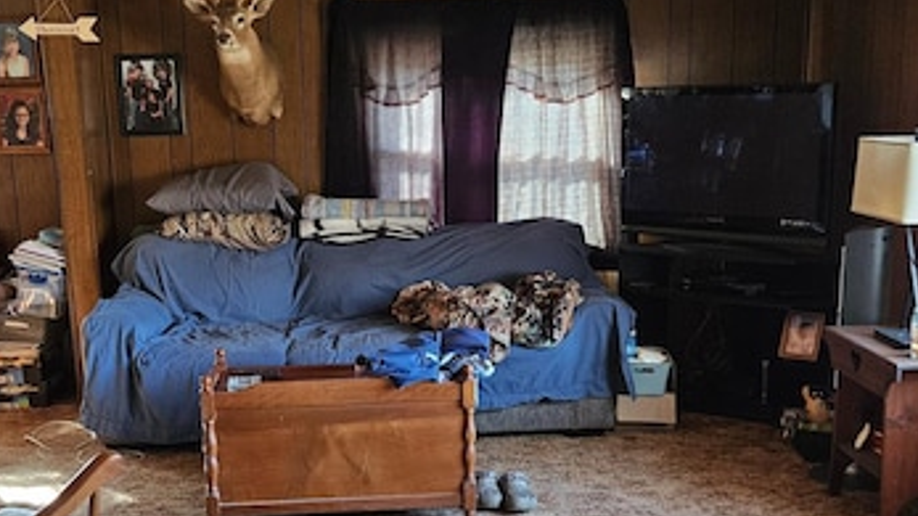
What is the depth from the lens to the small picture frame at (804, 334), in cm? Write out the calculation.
Edge pixels: (802, 312), (802, 362)
Real span parallel to the image plane ~ 21.3 cm
Apparent span = 362 - 312 = 50 px
Focal length ~ 1070 px
Depth = focal length * real span / apparent span = 1070 * 21.3 / 50 = 455.8 cm
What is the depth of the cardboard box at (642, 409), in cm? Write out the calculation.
Edge pixels: (615, 409), (676, 409)
Real span parallel to the image plane ~ 27.2 cm
Apparent span = 676 - 615 = 61 px
Depth = focal length * real span / apparent span = 1070 * 27.2 / 61 = 477.1 cm
